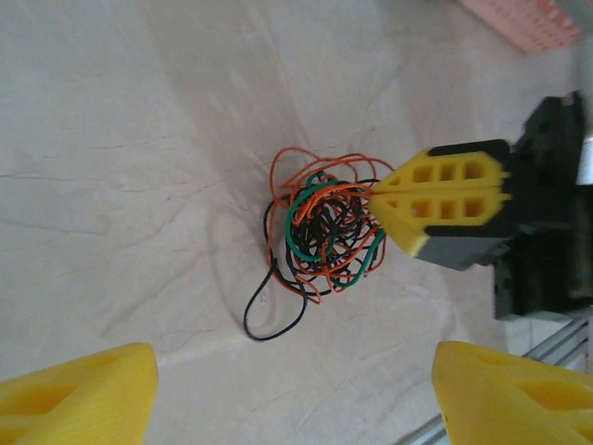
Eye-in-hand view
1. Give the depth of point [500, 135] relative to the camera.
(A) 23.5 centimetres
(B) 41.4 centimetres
(B)
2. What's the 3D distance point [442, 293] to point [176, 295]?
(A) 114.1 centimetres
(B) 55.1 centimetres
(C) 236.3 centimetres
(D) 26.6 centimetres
(D)
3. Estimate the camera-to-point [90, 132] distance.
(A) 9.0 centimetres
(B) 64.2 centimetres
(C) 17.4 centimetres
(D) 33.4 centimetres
(C)
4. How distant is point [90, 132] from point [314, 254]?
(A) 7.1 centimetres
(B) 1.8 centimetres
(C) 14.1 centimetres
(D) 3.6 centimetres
(C)
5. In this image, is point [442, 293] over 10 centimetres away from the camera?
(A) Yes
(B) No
(A)
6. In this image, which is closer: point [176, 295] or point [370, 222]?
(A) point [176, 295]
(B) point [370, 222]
(A)
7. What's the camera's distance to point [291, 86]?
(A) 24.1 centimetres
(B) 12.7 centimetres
(A)
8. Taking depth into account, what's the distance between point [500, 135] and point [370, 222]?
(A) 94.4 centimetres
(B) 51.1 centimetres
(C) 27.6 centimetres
(C)
